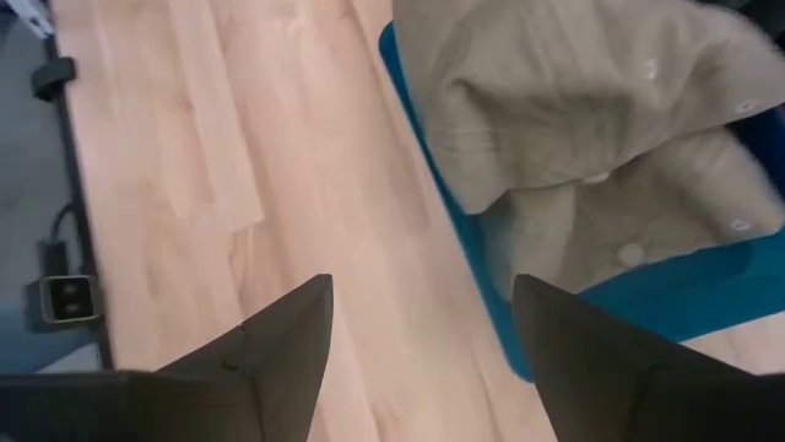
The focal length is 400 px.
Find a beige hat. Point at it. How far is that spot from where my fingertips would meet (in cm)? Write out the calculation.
Where the fingertips would meet: pixel (428, 291), depth ≈ 10.9 cm
Beige hat: pixel (590, 134), depth ≈ 21.3 cm
Forward = object depth − fingertip depth = 21.3 − 10.9 = 10.4 cm
Right of the fingertips ≈ 9.8 cm
Down from the fingertips ≈ -6.7 cm
Total distance = √(forward² + right² + down²) = √(10.4² + 9.8² + (-6.7)²) = 15.8 cm
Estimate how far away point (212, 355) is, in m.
0.06
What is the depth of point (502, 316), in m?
0.24
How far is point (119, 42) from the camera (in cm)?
42.8
